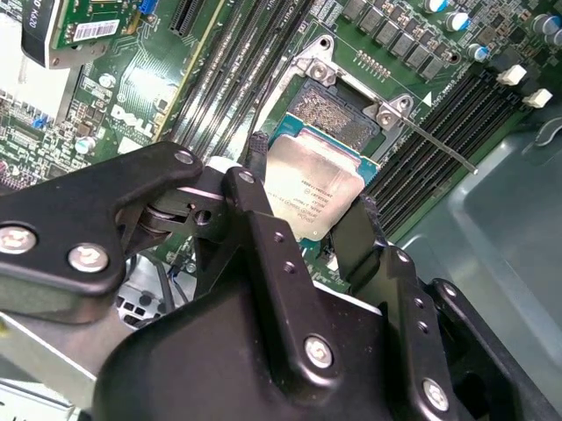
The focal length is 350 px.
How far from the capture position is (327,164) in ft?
0.46

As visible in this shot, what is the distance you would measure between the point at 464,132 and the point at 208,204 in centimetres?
16.4

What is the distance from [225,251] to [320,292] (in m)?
0.03

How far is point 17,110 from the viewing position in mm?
209

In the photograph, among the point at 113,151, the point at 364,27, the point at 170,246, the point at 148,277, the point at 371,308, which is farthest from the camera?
the point at 148,277

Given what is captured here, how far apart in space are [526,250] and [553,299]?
1.11 inches

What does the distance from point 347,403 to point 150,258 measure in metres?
0.21

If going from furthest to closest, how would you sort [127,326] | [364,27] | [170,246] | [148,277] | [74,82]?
1. [148,277]
2. [170,246]
3. [74,82]
4. [364,27]
5. [127,326]

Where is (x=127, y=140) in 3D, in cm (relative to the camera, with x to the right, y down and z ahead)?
(-9.4, -4.2, 21.6)

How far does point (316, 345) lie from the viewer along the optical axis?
62mm

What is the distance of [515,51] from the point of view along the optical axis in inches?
7.03

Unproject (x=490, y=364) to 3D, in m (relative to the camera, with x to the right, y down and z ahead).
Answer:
(0.055, 0.041, 0.090)

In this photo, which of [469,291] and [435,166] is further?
[435,166]

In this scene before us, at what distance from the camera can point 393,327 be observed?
84 millimetres

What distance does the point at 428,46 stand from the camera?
18.0 centimetres

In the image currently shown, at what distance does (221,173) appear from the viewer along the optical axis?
0.12 m

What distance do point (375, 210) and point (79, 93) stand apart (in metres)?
0.18

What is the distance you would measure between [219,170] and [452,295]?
87 mm

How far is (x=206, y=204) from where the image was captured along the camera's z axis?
103mm

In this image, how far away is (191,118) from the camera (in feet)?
0.67

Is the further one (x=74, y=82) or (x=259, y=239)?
(x=74, y=82)

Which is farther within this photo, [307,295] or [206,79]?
[206,79]

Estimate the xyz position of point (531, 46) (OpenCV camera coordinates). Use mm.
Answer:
(131, -84, 178)
